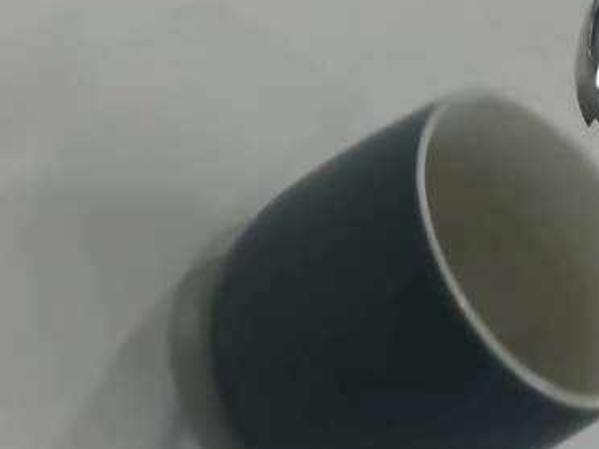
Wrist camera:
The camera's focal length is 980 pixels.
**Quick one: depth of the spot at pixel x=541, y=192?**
Roughly 9.9 inches.

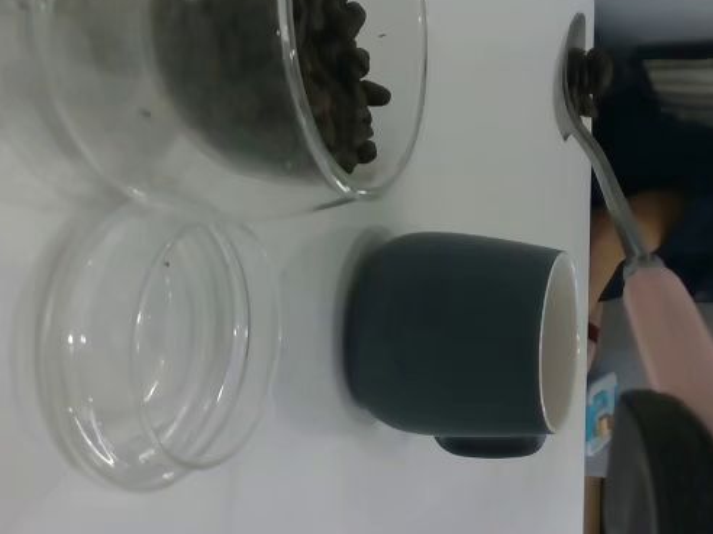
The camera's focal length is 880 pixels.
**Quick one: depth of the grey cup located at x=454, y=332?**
Roughly 14.1 inches.

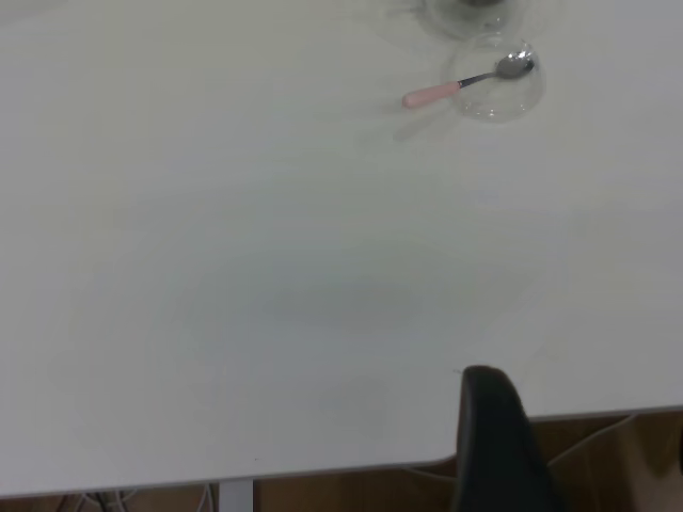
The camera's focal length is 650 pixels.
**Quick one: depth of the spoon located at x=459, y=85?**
Roughly 22.5 inches.

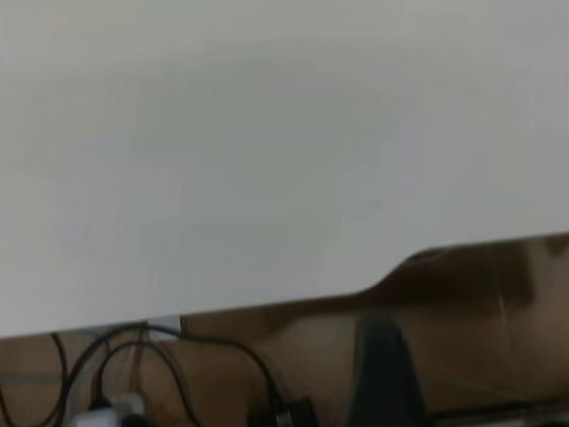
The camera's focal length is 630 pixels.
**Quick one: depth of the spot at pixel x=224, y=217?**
Roughly 17.5 inches.

